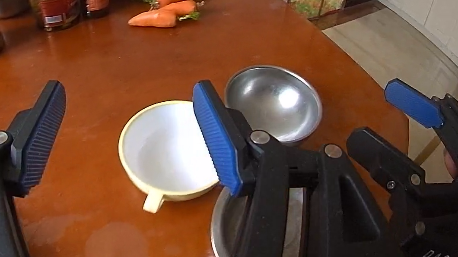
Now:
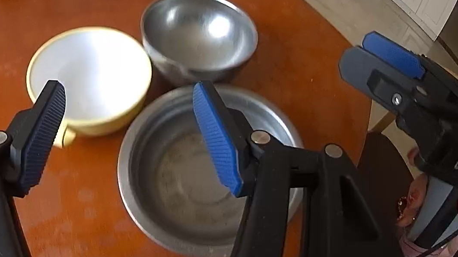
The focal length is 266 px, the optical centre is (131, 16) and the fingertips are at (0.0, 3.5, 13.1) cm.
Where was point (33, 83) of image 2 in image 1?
[126, 154]
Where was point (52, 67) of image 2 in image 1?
[138, 137]
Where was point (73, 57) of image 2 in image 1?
[159, 128]
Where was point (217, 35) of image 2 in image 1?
[287, 106]
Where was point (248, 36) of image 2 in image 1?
[314, 107]
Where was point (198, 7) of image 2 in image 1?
[270, 80]
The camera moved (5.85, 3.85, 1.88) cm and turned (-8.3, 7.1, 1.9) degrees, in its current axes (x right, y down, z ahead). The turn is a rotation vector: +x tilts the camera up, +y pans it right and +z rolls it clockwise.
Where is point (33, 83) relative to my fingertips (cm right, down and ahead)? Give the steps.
In image 1: (126, 154)
Lens distortion: too large to triangulate
Depth ≈ 22.4 cm
Right of the camera ≈ -8.8 cm
Down from the camera ≈ 6.1 cm
Offset = (right, down, depth) − fingertips = (-8.8, 6.1, 22.4) − (0.0, 3.5, 13.1) = (-8.8, 2.6, 9.3) cm
Between the fingers? no
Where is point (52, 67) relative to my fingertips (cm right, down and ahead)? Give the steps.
In image 1: (138, 137)
Lens distortion: too large to triangulate
Depth ≈ 25.5 cm
Right of the camera ≈ -7.9 cm
Down from the camera ≈ 5.1 cm
Offset = (right, down, depth) − fingertips = (-7.9, 5.1, 25.5) − (0.0, 3.5, 13.1) = (-7.9, 1.6, 12.4) cm
Between the fingers? no
